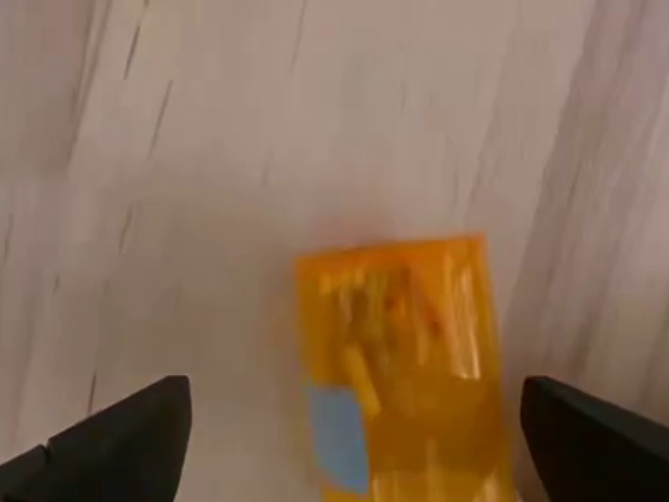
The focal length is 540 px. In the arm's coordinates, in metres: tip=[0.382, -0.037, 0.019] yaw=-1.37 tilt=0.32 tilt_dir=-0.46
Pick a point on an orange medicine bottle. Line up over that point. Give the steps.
Orange medicine bottle: at (407, 401)
Spot straight below the gripper: (362, 395)
Gap right in the picture ≈ 0.005 m
Gap up in the picture ≈ 0.002 m
Picture right, in the arm's axes = (cos(yaw), sin(yaw)) = (cos(-1.37), sin(-1.37)) = (0.199, -0.980)
Picture up, in the arm's axes = (-sin(yaw), cos(yaw)) = (0.980, 0.199)
Move = gap right * picture right + gap up * picture up = 0.005 * (0.199, -0.980) + 0.002 * (0.980, 0.199) = (0.003, -0.005) m
Goal = tip + move = (0.382, -0.037) + (0.003, -0.005) = (0.385, -0.042) m
Length of the move = sqrt(0.003^2 + (-0.005)^2) = 0.006 m
Lined up before the move (within 0.02 m)? 0.006 < 0.02, so yes
